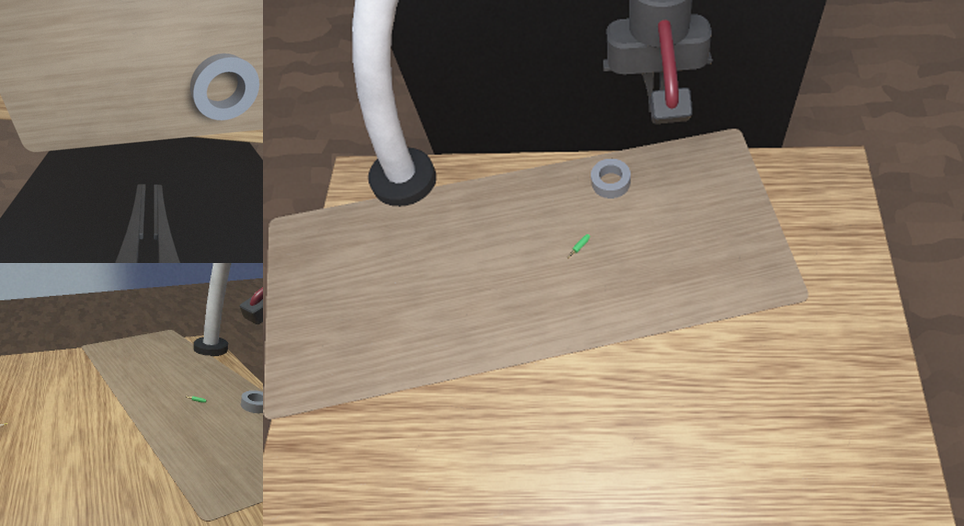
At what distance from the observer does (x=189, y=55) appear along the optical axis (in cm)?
19.2

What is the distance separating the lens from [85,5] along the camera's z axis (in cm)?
18.1

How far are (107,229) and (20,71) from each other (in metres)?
0.43

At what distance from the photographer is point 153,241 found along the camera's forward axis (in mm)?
510

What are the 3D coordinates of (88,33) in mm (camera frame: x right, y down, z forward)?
(-35, -81, 191)

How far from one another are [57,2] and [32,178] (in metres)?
0.59

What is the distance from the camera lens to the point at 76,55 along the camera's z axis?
0.657ft

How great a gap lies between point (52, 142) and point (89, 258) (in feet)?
1.10

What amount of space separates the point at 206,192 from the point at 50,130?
54.9 centimetres

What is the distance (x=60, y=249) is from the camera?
48.7cm

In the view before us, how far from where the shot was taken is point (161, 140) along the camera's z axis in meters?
0.91

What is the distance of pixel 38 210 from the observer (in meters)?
0.57

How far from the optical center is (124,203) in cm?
60.7

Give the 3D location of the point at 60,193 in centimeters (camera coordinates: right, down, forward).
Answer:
(-19.0, 16.7, 63.1)

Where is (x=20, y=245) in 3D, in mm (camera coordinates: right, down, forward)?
(-230, 238, 493)

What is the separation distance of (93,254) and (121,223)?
95 millimetres

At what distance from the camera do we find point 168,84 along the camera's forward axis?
205 mm

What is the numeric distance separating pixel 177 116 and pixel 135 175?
0.52 meters
